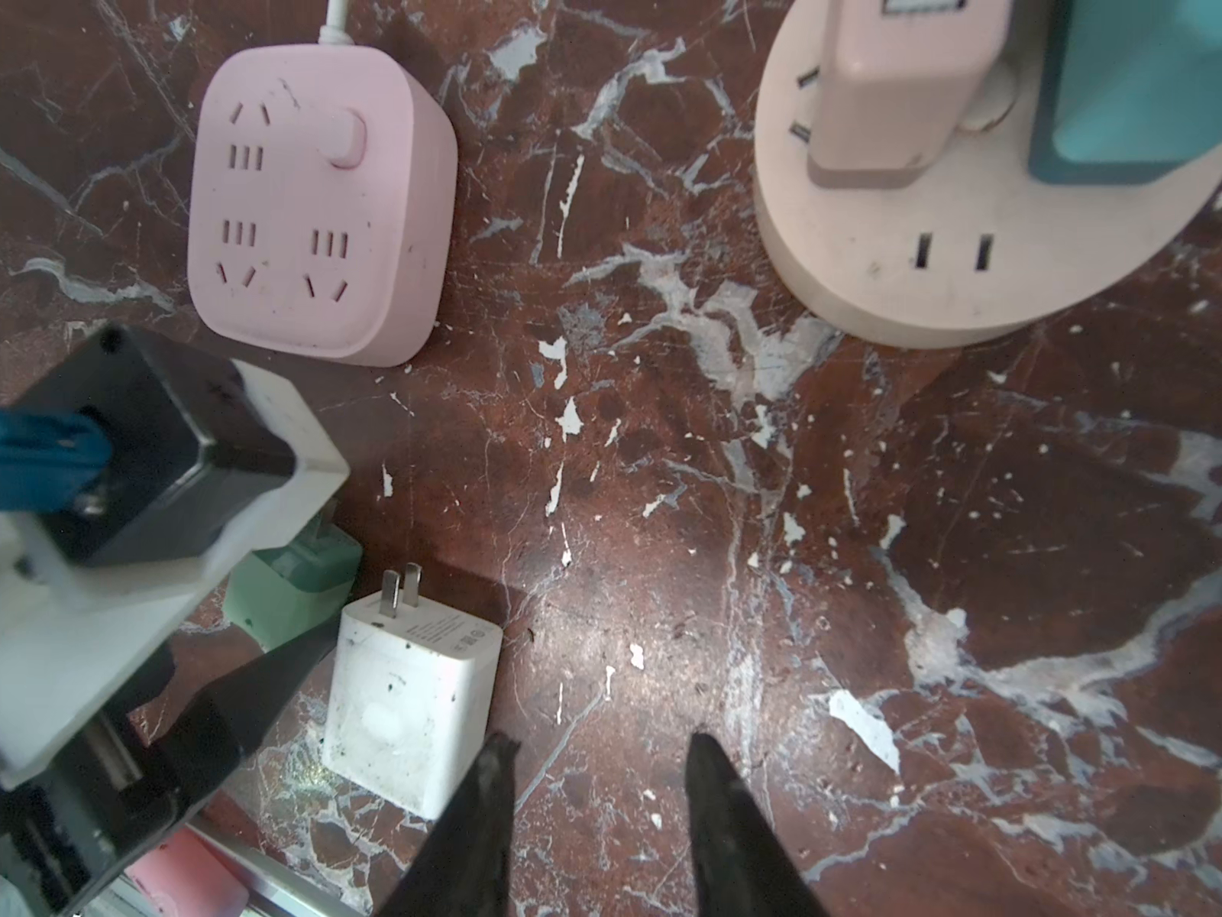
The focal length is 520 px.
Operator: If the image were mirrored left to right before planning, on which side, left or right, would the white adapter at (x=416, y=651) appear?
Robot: Right.
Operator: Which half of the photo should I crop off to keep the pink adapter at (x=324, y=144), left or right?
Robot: Right.
